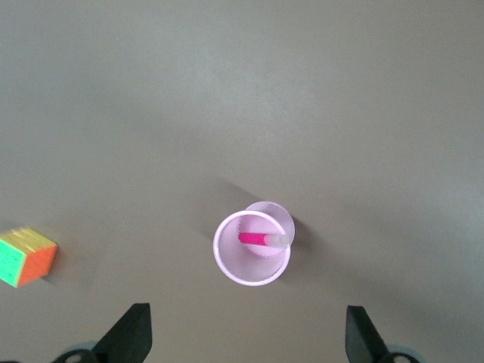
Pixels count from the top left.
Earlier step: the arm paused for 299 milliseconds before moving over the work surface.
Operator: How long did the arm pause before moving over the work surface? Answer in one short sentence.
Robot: The arm paused for 299 milliseconds.
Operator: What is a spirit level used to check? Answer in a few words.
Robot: Whether a surface is level
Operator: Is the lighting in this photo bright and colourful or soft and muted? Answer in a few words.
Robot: Soft and muted
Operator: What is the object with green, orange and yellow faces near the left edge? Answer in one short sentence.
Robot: It is a multicoloured cube.
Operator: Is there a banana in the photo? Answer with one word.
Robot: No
